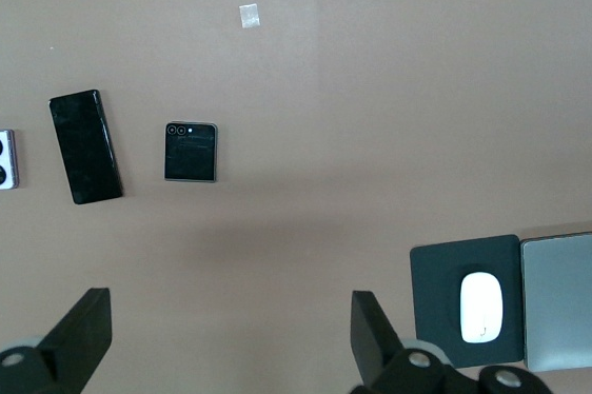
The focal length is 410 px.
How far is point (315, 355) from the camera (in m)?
0.627
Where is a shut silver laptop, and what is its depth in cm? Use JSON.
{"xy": [558, 298], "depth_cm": 59.8}
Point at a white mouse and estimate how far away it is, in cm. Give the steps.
Pixel: (480, 307)
Edge pixels: (460, 307), (502, 307)
Size in the image = 502 - 460 = 42 px
Actual size: about 6.0 cm
Depth = focal length * actual size / size in the image = 410 * 6.0 / 42 = 58.6 cm
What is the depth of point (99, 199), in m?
0.591
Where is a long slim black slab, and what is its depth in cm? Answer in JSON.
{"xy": [85, 148], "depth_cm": 57.7}
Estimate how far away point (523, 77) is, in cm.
56.2
